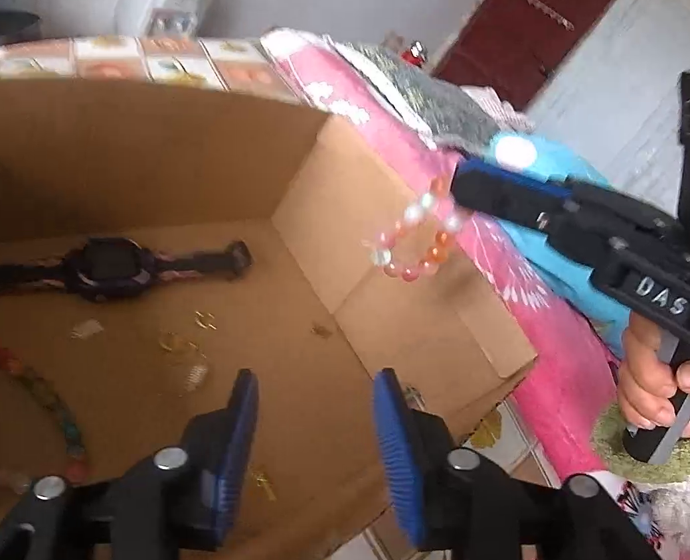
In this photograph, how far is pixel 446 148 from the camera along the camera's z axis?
2.280 feet

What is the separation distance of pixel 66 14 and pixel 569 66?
9.616 ft

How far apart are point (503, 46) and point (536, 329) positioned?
110.75 inches

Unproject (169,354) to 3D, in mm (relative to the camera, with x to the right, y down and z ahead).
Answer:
(-99, 42, 212)

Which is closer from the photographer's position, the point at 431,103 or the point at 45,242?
the point at 45,242

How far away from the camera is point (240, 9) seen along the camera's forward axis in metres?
1.66

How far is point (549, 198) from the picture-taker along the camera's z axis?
0.15m

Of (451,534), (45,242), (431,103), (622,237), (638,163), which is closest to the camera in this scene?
(451,534)

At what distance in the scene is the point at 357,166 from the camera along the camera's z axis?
0.876 ft

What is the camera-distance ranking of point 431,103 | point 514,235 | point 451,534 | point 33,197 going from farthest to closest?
point 431,103 → point 514,235 → point 33,197 → point 451,534

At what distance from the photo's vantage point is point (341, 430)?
243 millimetres

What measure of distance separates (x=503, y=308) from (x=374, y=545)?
15.4 cm

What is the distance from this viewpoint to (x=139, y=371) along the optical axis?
195 mm

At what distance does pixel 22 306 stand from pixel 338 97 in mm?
524

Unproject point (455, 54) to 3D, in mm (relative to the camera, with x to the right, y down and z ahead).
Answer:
(863, -1689, 2653)

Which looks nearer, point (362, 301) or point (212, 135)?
point (212, 135)

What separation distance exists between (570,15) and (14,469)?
3250 millimetres

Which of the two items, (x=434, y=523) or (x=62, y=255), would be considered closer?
(x=434, y=523)

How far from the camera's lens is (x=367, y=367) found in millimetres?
288

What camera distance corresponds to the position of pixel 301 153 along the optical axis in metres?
0.29

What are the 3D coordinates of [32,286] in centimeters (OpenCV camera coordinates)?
(-17.5, 0.3, 18.1)

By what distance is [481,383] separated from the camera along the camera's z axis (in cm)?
22.5

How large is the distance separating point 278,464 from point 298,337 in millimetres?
93
